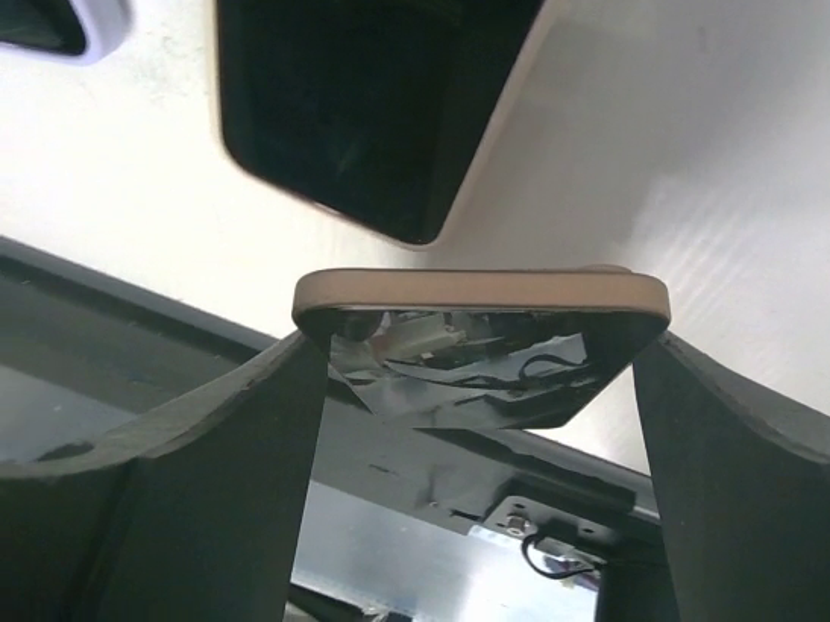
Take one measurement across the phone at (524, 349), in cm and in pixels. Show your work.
Actual size: about 7.1 cm
Opposite edges: (322, 348), (642, 350)
Size in pixels = sqrt((642 - 322)^2 + (350 - 348)^2) = 320 px
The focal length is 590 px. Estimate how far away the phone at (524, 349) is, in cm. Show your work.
Distance = focal length * actual size / size in pixels = 590 * 7.1 / 320 = 13.1 cm
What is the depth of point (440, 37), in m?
0.13
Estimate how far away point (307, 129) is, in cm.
15.9
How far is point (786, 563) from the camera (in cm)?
7.3
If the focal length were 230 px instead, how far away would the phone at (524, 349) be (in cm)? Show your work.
Distance = focal length * actual size / size in pixels = 230 * 7.1 / 320 = 5.1 cm
